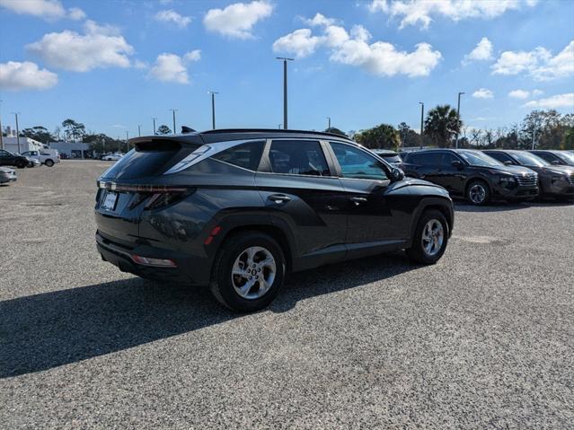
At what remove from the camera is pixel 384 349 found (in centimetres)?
333

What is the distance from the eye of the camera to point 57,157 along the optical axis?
50.8 m

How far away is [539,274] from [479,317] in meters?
2.02

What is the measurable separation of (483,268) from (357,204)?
2137 millimetres

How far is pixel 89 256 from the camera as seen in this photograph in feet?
20.3

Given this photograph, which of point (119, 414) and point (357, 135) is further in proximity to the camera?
point (357, 135)

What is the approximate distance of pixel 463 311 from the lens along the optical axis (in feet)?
13.6

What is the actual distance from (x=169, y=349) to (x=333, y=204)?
225 cm

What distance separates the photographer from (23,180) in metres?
22.0

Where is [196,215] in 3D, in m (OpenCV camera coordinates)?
(-0.78, 0.00, 3.62)

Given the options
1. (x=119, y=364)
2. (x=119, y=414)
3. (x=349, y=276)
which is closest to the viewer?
(x=119, y=414)

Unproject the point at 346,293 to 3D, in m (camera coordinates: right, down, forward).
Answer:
(0.65, 0.86, 4.65)

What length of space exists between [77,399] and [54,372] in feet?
1.44

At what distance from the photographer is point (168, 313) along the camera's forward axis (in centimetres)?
405

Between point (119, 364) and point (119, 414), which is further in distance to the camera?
point (119, 364)

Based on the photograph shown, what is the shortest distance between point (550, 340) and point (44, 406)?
3.78 metres

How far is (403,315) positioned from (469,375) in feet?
3.51

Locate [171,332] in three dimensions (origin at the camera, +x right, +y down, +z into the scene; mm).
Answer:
(-992, 1008, 3633)

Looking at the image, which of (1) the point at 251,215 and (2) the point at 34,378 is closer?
(2) the point at 34,378

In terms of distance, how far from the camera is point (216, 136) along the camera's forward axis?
13.1 feet

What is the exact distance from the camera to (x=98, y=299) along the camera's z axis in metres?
4.41

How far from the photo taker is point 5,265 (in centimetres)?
571

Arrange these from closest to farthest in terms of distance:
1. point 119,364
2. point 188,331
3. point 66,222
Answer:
1. point 119,364
2. point 188,331
3. point 66,222
